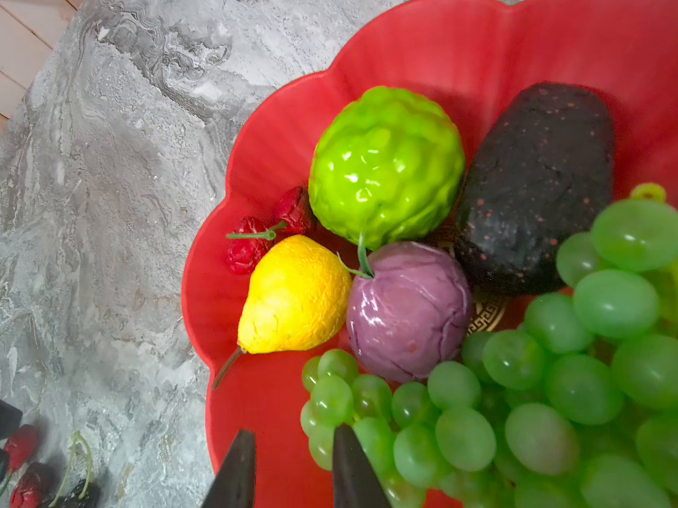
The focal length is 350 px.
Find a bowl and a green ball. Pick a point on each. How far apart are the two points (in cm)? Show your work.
Bowl: pixel (575, 35), depth ~ 15.3 cm
Green ball: pixel (385, 165), depth ~ 13.9 cm
Offset across the image ~ 10.3 cm
Depth offset = 15.3 - 13.9 = 1.4 cm
Straight-line distance = sqrt(offset across the image**2 + depth offset**2) = sqrt(10.3**2 + 1.4**2) = 10.4 cm
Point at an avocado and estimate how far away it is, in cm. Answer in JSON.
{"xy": [535, 182], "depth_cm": 12.8}
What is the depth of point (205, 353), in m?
0.175
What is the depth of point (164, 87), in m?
0.343
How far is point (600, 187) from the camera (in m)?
0.124
